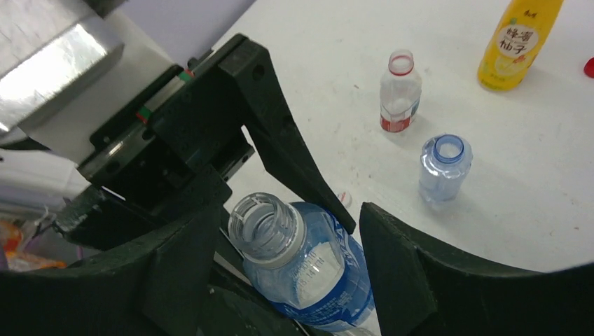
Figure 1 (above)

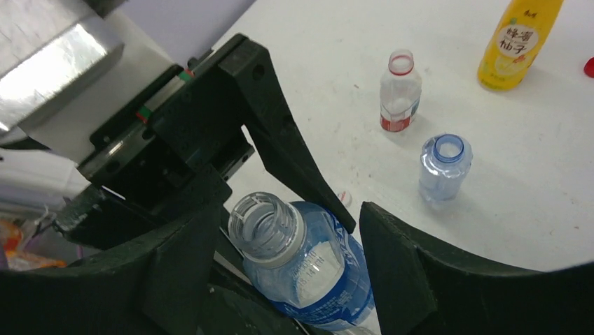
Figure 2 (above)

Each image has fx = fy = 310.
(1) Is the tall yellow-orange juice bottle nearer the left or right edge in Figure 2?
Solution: Right.
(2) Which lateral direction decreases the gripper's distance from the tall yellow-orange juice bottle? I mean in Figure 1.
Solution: Right.
